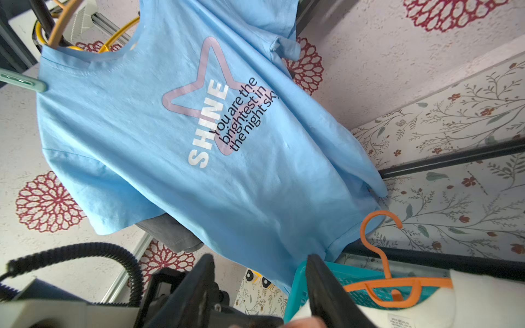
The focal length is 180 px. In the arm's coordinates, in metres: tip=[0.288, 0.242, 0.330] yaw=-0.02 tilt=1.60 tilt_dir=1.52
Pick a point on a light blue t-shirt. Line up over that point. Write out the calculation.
Light blue t-shirt: pixel (181, 125)
Spot straight below the gripper: below the image
Gap right in the image ≈ -0.071 m
Gap up in the image ≈ 0.232 m
Image right, in the arm's axes = (cos(yaw), sin(yaw)) = (cos(-0.02), sin(-0.02)) = (1.000, -0.020)
Image up, in the arm's axes = (-sin(yaw), cos(yaw)) = (0.020, 1.000)
Move = gap right × image right + gap up × image up = -0.071 × (1.000, -0.020) + 0.232 × (0.020, 1.000) = (-0.066, 0.233) m
Target = tip + move = (0.288, 0.242) + (-0.066, 0.233) = (0.222, 0.475) m
Distance to move = √((-0.066)² + 0.233²) = 0.242 m
Lined up before moving (within 0.02 m)? 0.242 ≥ 0.02, so no
